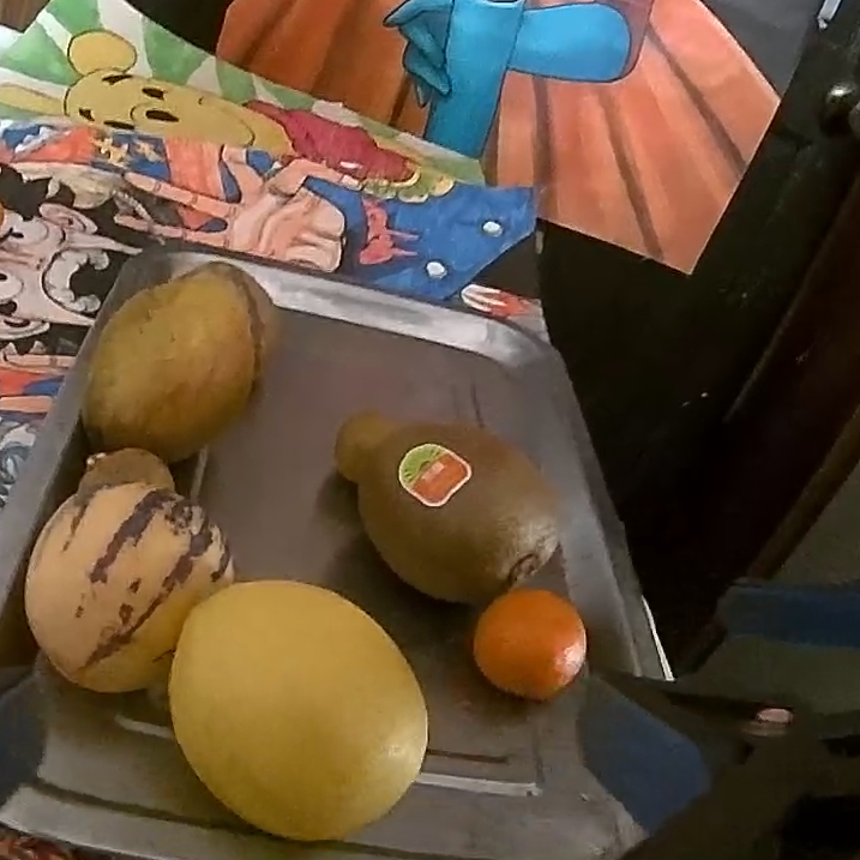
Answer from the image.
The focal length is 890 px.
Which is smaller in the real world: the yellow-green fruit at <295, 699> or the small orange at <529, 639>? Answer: small orange
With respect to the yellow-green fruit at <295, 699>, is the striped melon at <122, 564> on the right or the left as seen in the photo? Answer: left
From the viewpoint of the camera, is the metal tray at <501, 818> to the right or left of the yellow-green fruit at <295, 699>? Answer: right
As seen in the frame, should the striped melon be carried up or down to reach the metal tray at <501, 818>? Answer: down
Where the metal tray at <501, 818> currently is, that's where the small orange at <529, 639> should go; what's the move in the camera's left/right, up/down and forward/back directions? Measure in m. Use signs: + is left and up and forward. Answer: +0.012, -0.044, -0.026
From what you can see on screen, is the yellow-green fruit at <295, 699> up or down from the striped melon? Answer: down
